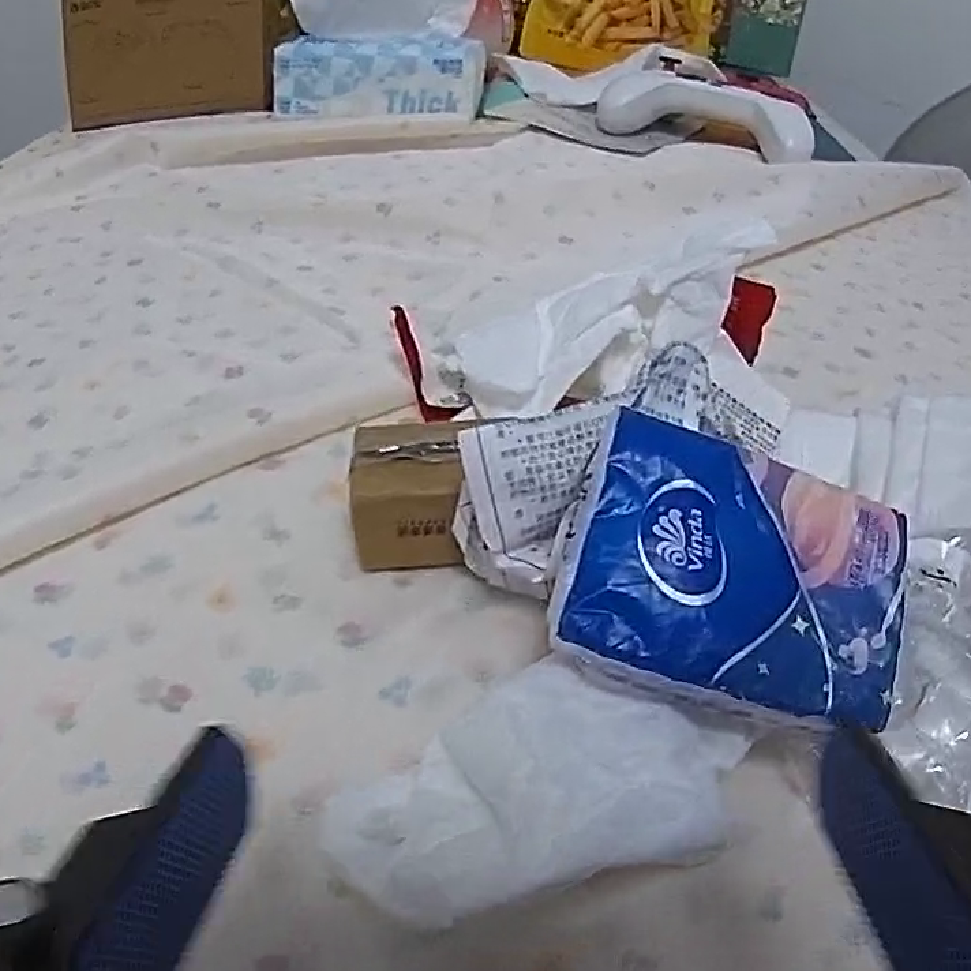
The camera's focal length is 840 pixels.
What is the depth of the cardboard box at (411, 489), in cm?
22.2
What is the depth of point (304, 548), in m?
0.227
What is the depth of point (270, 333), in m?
0.310
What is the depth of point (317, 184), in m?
0.435
